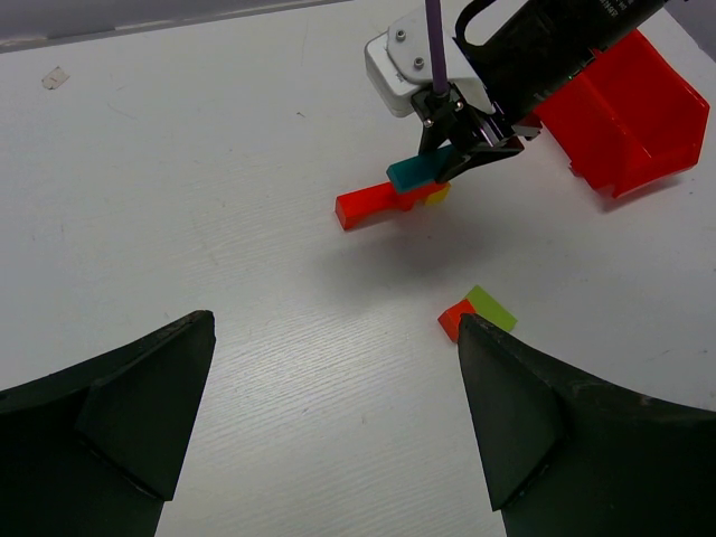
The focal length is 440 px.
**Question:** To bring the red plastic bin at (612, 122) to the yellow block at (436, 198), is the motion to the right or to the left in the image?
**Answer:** Left

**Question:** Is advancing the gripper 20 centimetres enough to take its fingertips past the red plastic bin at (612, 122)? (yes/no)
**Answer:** No

